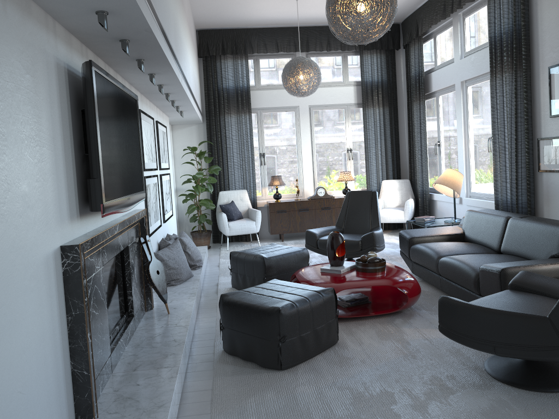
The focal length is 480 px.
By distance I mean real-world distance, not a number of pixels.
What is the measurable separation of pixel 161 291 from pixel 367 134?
199 inches

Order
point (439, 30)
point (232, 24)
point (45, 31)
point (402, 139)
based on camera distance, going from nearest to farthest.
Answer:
point (45, 31), point (439, 30), point (232, 24), point (402, 139)

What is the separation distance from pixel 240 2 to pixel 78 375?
17.5 feet

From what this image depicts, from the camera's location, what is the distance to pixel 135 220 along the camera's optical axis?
3.21 m

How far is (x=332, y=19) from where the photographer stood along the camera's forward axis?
3.40m

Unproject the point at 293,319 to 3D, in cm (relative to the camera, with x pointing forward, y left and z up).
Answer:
(283, -8, -76)

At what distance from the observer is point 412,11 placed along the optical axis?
7149 mm

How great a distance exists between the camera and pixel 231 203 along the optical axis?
7181 mm

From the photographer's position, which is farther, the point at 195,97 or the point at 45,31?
the point at 195,97

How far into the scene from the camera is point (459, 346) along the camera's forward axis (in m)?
2.96

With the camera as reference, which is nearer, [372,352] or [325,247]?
[372,352]

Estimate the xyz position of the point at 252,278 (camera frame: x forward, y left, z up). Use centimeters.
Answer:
(443, 25, -81)

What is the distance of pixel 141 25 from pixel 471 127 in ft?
15.9

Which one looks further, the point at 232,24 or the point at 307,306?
the point at 232,24

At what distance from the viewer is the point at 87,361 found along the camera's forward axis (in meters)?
2.03

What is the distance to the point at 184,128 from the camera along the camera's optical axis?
7.53 meters

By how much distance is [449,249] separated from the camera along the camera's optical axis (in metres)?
4.21

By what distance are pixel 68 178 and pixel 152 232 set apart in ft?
7.19

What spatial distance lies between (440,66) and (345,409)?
18.2 ft

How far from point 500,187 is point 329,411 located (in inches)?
145

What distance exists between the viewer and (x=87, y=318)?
203 centimetres

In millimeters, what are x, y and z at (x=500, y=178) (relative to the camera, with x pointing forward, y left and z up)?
(5142, -2353, 122)

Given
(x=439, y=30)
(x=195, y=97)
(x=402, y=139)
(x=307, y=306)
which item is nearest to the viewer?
(x=307, y=306)
